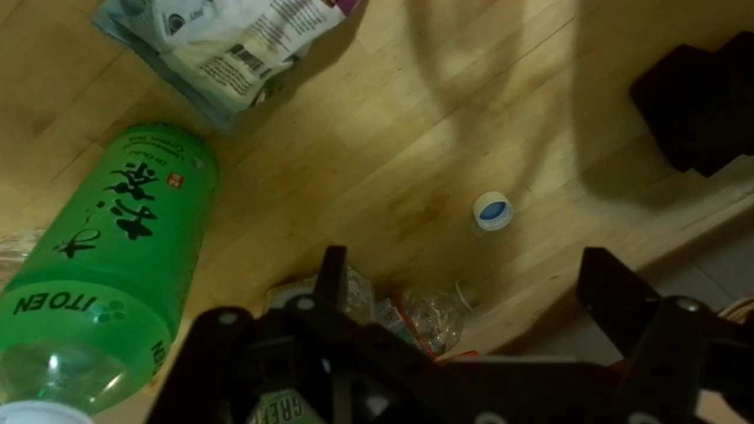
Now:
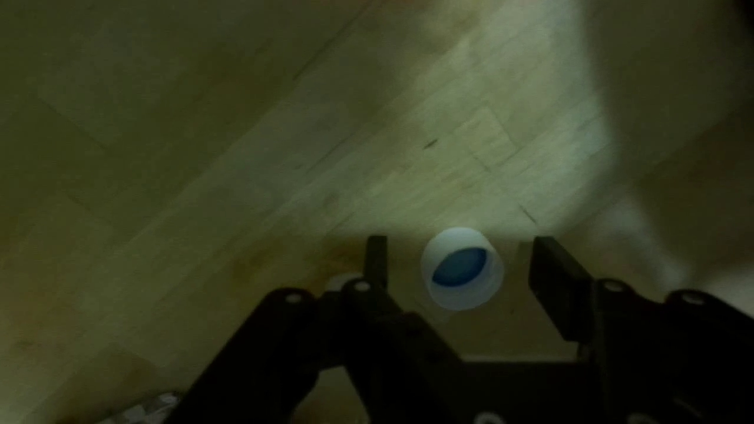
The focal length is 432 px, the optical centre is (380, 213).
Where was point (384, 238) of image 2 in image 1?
[458, 194]
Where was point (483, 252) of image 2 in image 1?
[504, 204]
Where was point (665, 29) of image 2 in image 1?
[597, 107]
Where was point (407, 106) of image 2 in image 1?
[478, 137]
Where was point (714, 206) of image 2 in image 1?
[621, 186]
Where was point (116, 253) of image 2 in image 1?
[342, 196]
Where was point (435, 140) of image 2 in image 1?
[488, 152]
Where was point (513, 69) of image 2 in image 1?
[527, 123]
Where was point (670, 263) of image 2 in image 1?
[598, 214]
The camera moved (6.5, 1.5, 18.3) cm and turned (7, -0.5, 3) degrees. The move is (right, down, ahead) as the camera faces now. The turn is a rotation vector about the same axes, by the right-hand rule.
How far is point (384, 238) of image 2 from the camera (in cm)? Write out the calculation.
In image 1: (458, 194)
Lens distortion: small
Corrected for the turn = (458, 194) rotated by (-7, 0.5, -3) degrees = (462, 243)
Disparity in x = 462 - 384 = 78 px
Pixels from centre = 462 - 380 = 82 px
Depth = (focal length · move right - pixels from centre · move ahead) / disparity = (432 · 6.5 - 82 · 18.3) / 78 = (2808 - 1500.6) / 78 = 1307.4 / 78 = 16.8 cm
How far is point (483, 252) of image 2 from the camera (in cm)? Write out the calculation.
In image 1: (504, 204)
Lens distortion: small
Corrected for the turn = (504, 204) rotated by (-7, 0.5, -3) degrees = (509, 250)
Disparity in x = 509 - 483 = 26 px
Pixels from centre = 509 - 380 = 129 px
Depth = (focal length · move right - pixels from centre · move ahead) / disparity = (432 · 6.5 - 129 · 18.3) / 26 = (2808 - 2360.7) / 26 = 447.3 / 26 = 17.2 cm
